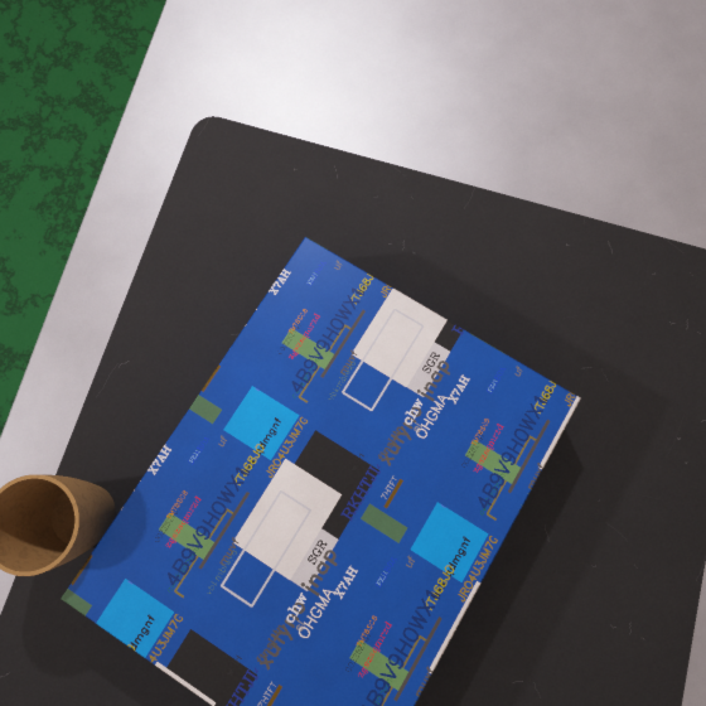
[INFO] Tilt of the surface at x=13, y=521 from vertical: 5°
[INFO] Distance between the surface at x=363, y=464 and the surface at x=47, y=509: 0.204 metres
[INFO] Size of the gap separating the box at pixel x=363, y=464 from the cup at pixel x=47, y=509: 0.006 metres
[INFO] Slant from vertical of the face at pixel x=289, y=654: 90°
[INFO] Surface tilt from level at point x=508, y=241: 0°
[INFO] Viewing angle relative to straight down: 11°
